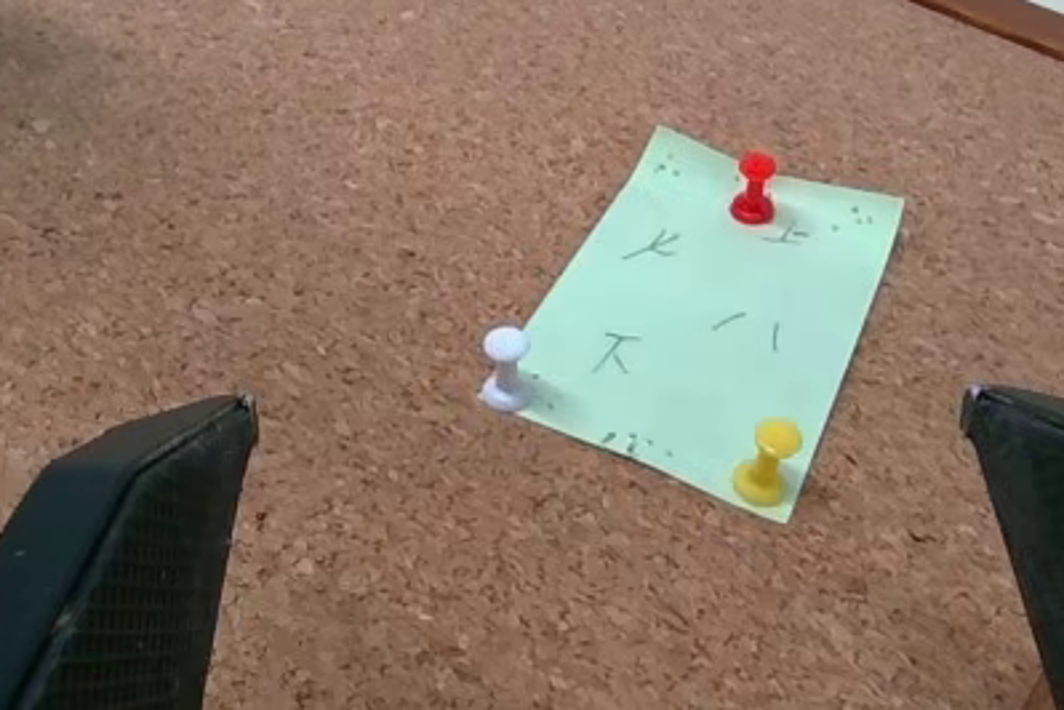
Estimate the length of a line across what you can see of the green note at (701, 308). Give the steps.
Physical size ≈ 5.0 cm
Edges: (575, 260), (847, 363)
Apparent size = √((847 - 575)² + (363 - 260)²) = 291 px
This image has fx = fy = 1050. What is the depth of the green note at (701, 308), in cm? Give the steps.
Depth = focal length · physical size / apparent size = 1050 · 5.0 / 291 = 18.0 cm
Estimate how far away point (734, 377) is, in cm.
16.8
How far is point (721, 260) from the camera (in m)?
0.189
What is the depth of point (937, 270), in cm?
19.0
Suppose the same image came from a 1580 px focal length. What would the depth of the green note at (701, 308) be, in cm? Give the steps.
Depth = focal length · physical size / apparent size = 1580 · 5.0 / 291 = 27.1 cm
